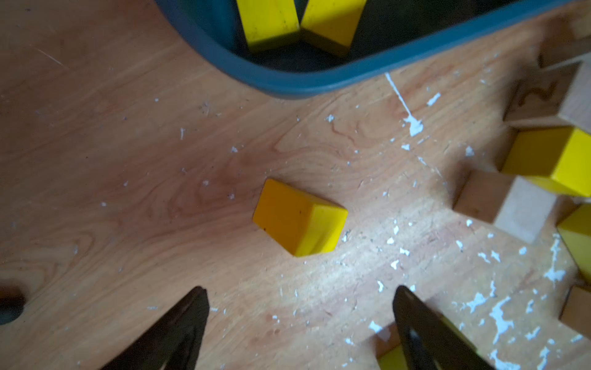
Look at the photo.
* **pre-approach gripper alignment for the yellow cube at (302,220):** right 0.2 cm and up 2.0 cm
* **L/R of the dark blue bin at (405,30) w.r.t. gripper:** right
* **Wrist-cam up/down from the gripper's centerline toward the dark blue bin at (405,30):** up
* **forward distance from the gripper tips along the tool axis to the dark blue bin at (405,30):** 9.3 cm
